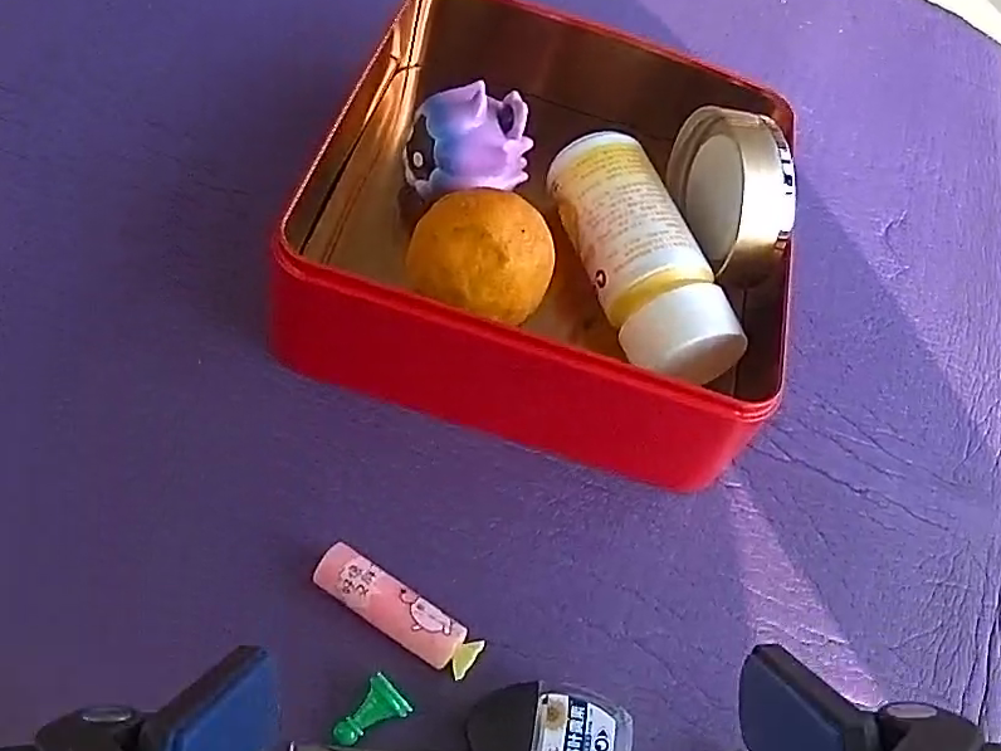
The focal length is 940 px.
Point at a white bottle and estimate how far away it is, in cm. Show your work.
Pixel: (670, 317)
Edges: (594, 286), (692, 234)
Size in the image = sqrt((692 - 594)**2 + (286 - 234)**2) = 111 px
Physical size ~ 4.3 cm
Distance from the camera = focal length * physical size / size in the image = 940 * 4.3 / 111 = 36.4 cm
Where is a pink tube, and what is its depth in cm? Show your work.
Pixel: (398, 611)
Edges: (322, 559), (470, 663)
Size in the image = sqrt((470 - 322)**2 + (663 - 559)**2) = 181 px
Physical size ~ 5.9 cm
Distance from the camera = focal length * physical size / size in the image = 940 * 5.9 / 181 = 30.6 cm
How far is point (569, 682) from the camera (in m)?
0.316
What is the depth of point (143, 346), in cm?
34.2
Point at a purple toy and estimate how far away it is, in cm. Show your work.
Pixel: (468, 141)
Edges: (403, 148), (524, 131)
Size in the image = sqrt((524 - 403)**2 + (148 - 131)**2) = 122 px
Physical size ~ 4.9 cm
Distance from the camera = focal length * physical size / size in the image = 940 * 4.9 / 122 = 37.8 cm
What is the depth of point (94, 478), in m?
0.313
